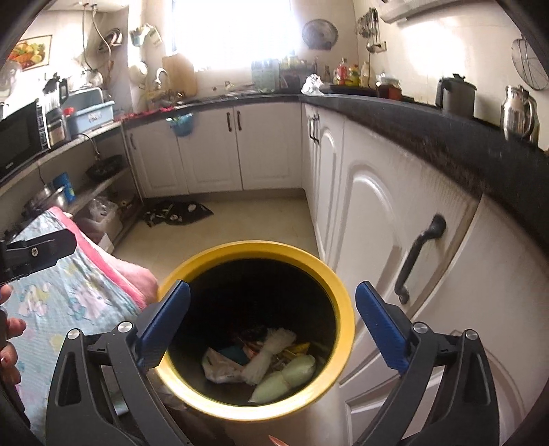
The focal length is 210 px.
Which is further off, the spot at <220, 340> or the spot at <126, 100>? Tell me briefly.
The spot at <126, 100> sits farther back.
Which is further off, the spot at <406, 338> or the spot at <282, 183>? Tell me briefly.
The spot at <282, 183> sits farther back.
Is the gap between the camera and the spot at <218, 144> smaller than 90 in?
Yes.
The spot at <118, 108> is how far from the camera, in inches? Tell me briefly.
43.3 in, roughly.
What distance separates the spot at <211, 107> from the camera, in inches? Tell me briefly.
The depth is 43.5 in.
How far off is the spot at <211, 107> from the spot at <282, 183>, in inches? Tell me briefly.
Looks like 27.2 in.
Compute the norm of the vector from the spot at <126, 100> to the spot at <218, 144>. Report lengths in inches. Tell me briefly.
Close to 40.6 in.
